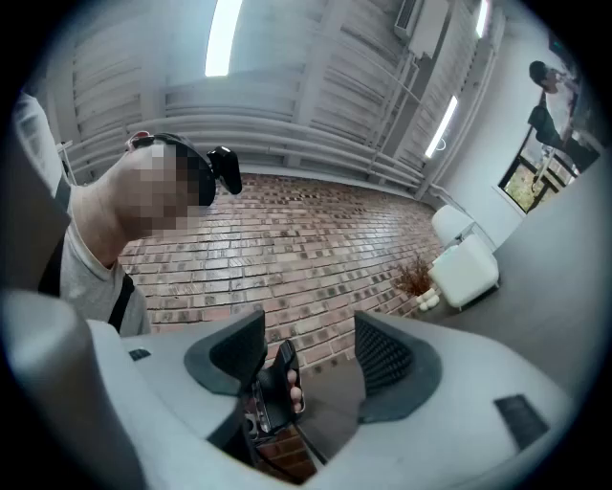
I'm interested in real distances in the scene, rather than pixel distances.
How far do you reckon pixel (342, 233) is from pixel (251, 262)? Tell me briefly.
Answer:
About 64.1 centimetres, straight-line.
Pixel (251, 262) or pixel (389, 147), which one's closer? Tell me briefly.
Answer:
Pixel (251, 262).
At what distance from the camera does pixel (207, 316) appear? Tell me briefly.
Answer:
It's roughly 43.9 centimetres from the lens.
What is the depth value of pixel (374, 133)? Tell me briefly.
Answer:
About 188.6 centimetres.
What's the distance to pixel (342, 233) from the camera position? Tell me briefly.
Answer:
Depth: 100.3 centimetres.
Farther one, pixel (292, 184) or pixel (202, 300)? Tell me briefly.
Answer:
Pixel (292, 184) is deeper.
